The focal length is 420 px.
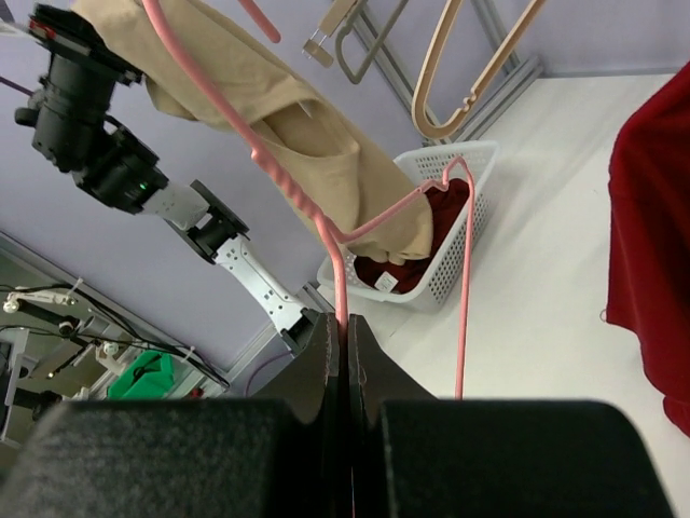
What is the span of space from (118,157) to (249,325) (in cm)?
56.7

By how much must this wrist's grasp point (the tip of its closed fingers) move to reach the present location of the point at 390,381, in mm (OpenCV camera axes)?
(10, 4, -66)

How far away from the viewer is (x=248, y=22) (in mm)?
728

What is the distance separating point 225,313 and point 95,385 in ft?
2.527

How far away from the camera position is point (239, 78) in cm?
46.9

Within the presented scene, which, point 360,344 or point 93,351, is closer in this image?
point 360,344

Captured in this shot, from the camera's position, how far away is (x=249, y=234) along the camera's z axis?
35.29 inches

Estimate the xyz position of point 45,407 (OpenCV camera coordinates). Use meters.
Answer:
(-0.904, 0.427, 1.241)

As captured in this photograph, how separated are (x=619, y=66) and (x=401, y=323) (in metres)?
0.673

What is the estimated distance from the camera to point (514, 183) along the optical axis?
0.798m

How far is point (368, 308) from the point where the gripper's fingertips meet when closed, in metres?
0.685

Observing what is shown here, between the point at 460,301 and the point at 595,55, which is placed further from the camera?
the point at 595,55

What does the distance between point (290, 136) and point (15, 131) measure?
0.479 meters

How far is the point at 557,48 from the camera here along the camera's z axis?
2.975 ft

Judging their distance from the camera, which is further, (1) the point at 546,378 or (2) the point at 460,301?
(2) the point at 460,301

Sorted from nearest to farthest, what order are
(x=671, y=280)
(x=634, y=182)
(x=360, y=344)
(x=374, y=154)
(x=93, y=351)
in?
(x=360, y=344) < (x=634, y=182) < (x=671, y=280) < (x=374, y=154) < (x=93, y=351)

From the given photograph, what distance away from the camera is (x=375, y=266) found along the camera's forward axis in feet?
2.498

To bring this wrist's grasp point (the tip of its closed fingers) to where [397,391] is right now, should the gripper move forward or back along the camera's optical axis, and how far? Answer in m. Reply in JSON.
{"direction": "back", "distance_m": 0.071}

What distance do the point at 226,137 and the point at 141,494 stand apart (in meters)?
0.834

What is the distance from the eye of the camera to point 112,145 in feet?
1.579

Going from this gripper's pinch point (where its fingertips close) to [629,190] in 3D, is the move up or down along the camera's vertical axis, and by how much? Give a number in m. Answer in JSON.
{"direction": "up", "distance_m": 0.066}

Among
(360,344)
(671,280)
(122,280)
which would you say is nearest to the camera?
(360,344)

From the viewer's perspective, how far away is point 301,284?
1.003 m

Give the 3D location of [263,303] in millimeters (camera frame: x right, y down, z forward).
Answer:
(-140, 65, 688)

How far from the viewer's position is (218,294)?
0.921 meters

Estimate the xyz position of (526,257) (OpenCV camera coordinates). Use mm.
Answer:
(284, -10, 674)

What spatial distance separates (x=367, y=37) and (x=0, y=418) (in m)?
0.885
